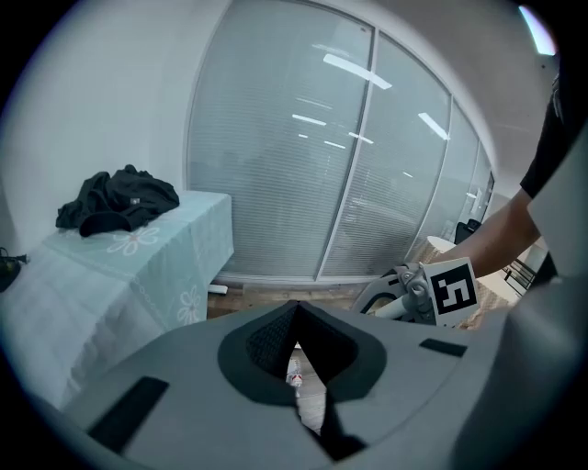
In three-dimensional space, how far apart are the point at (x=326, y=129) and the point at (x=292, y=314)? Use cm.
98.7

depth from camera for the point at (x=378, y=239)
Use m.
1.216

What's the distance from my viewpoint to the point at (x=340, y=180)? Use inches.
35.8

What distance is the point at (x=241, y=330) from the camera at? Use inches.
2.5

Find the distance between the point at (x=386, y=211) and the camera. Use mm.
1089

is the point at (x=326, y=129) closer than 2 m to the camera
yes

